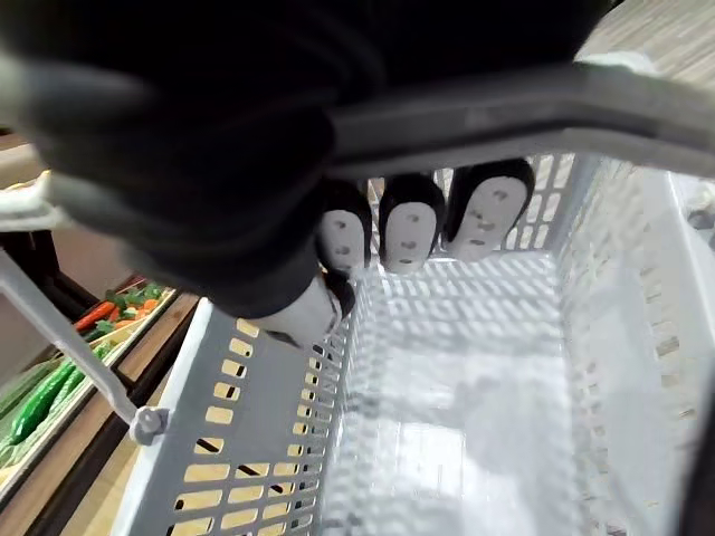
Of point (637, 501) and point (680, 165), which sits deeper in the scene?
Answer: It would be point (637, 501).
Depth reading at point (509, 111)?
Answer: Maybe 0.060 m.
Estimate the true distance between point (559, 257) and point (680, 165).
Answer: 0.296 m
